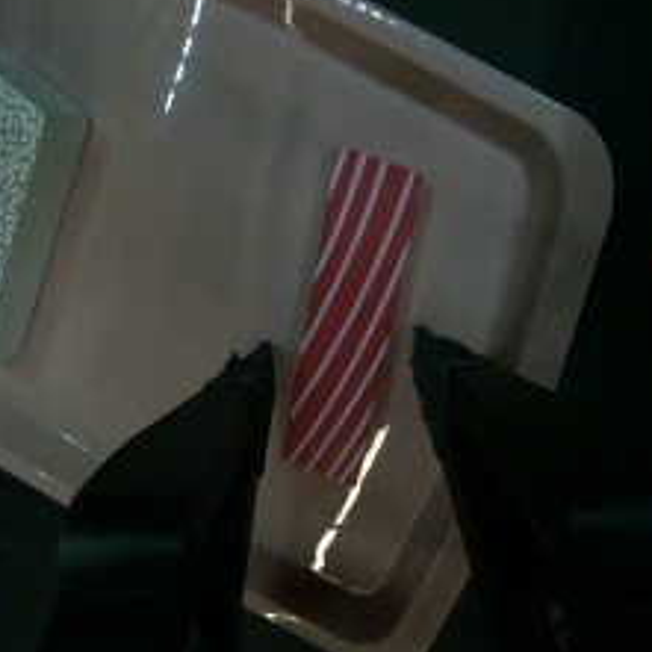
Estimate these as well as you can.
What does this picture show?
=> A dim view of a gripper's two dark fingers on either side of a red, white-striped strip in a shallow pale tray, with part of a speckled-topped object at the left edge.
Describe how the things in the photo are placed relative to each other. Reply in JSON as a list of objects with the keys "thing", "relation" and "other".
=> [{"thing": "red strip with white stripes", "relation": "in", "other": "shallow pale tray"}, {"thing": "object with a white speckled top", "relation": "to the left of", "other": "red strip with white stripes"}]
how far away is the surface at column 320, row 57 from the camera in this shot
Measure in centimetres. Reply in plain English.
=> About 14.6 cm from the camera.
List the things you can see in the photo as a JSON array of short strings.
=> ["shallow pale pinkish tray", "red strip with white stripes", "grey-green object with a white speckled top", "two dark gripper fingers"]
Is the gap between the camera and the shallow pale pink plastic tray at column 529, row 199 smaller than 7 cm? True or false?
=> false
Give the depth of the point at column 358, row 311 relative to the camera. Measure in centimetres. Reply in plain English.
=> It's roughly 14.8 cm from the lens.
